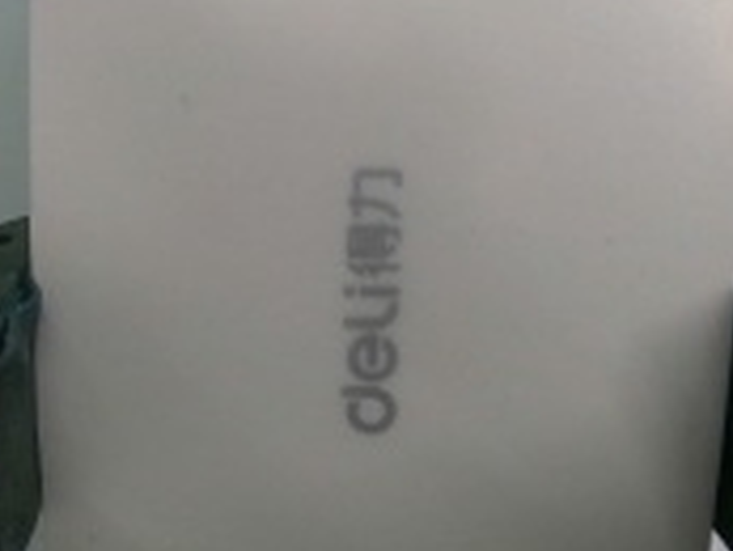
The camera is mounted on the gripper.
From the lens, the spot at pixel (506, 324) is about 8 centimeters away.
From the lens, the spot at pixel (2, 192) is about 15 centimeters away.
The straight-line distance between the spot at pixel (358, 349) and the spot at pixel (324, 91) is 2 centimeters.
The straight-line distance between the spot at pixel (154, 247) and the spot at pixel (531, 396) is 4 centimeters.
